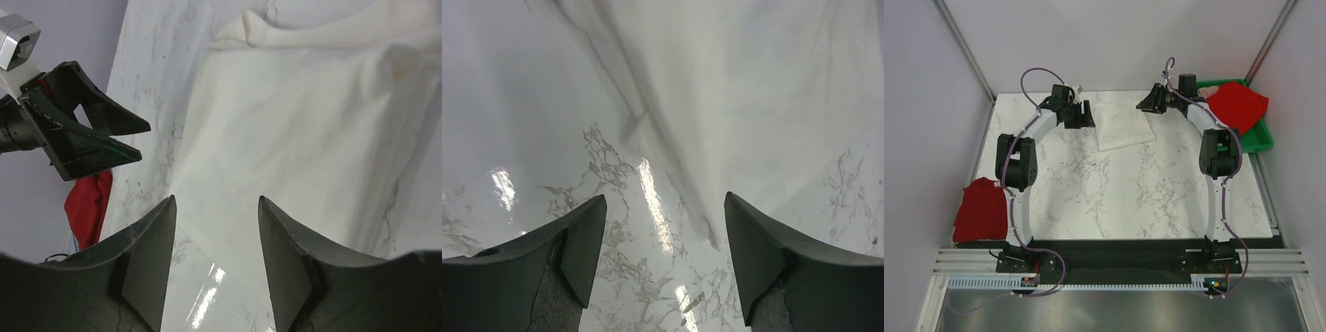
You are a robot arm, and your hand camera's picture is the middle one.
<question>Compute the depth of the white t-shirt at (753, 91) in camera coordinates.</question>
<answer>237 millimetres</answer>
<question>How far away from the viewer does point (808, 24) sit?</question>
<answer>248 millimetres</answer>
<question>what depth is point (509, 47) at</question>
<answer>159 millimetres</answer>
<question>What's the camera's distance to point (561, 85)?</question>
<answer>175 millimetres</answer>
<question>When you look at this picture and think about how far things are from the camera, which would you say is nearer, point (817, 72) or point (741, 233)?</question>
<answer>point (741, 233)</answer>
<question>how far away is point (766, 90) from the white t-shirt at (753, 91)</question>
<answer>16 millimetres</answer>
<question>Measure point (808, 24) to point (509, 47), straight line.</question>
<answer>249 millimetres</answer>
